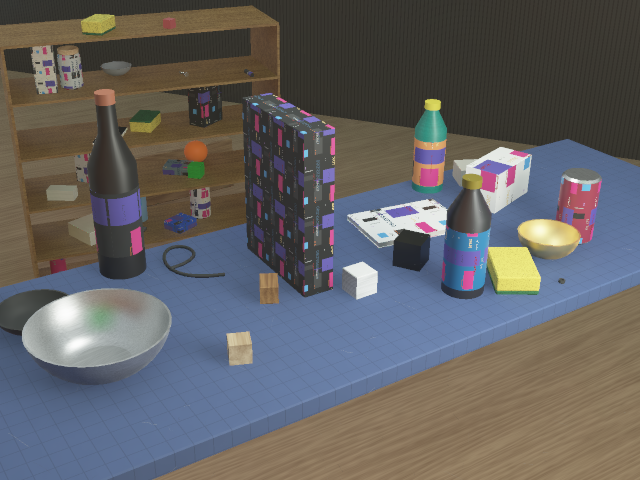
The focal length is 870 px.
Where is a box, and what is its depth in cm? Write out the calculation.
Pixel: (502, 176)
Opposite edges: (491, 152), (519, 196)
Apparent span = √((519 - 491)² + (196 - 152)²) = 52 px
True span ≈ 10.1 cm
Distance from the camera = focal length × true span / apparent span = 870 × 10.1 / 52 = 169.0 cm
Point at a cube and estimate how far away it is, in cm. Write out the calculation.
Pixel: (239, 348)
Opposite edges: (238, 332), (240, 364)
Apparent span = √((240 - 238)² + (364 - 332)²) = 32 px
True span ≈ 4.4 cm
Distance from the camera = focal length × true span / apparent span = 870 × 4.4 / 32 = 119.6 cm
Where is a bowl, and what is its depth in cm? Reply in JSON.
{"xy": [97, 335], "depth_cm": 124.1}
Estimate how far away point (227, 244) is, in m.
1.52
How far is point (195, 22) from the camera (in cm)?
269.7
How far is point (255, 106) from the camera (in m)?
1.35
